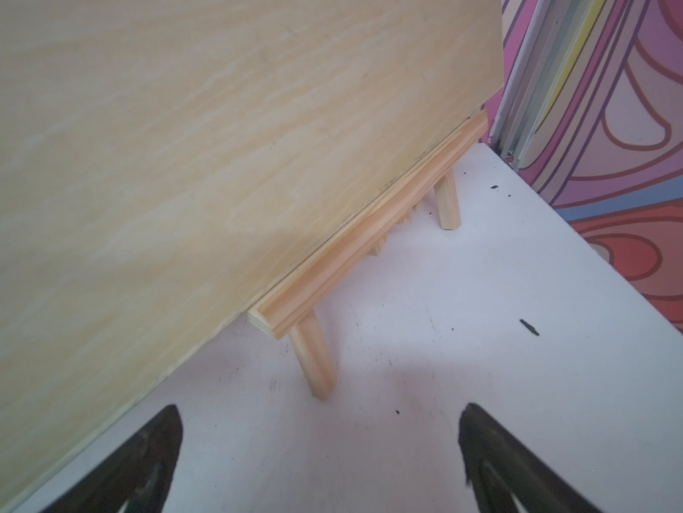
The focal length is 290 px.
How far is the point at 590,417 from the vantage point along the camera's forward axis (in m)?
0.172

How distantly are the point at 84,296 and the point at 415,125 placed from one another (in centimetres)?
18.0

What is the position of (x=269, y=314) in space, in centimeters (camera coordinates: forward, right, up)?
(11.3, -2.9, -2.2)

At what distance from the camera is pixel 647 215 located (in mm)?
271

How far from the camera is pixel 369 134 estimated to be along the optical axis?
0.151 m

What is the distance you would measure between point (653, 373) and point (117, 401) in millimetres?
284

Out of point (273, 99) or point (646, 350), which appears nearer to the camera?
point (273, 99)

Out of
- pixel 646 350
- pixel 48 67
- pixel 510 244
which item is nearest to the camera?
pixel 48 67

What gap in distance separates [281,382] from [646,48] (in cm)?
39.4

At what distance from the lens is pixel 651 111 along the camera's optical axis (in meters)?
0.264

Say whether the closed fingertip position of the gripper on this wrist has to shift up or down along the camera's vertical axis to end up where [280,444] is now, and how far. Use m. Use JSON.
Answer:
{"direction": "down", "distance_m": 0.046}

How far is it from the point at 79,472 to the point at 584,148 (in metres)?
0.494

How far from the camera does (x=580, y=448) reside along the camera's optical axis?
0.530 feet

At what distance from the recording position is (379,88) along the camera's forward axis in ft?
0.496

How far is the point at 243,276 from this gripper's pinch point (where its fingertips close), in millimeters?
57

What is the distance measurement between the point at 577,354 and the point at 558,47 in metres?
0.329

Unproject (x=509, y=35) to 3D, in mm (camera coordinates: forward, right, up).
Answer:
(354, 198, 244)

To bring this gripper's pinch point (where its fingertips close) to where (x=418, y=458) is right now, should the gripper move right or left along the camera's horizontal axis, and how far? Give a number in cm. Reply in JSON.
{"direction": "right", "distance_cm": 4.6}

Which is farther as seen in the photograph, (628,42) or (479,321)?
(628,42)

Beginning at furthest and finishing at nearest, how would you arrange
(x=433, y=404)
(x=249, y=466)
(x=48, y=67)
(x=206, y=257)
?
(x=433, y=404) → (x=249, y=466) → (x=206, y=257) → (x=48, y=67)

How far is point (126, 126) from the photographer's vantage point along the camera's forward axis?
7.7 cm

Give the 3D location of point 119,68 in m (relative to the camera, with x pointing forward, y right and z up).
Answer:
(0.074, -0.061, 0.048)

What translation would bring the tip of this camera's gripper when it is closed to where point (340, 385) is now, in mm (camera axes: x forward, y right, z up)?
(85, 4, -25)

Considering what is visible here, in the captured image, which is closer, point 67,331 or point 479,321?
point 67,331

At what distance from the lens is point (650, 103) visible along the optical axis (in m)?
0.263

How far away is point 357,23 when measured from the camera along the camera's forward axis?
0.134 m
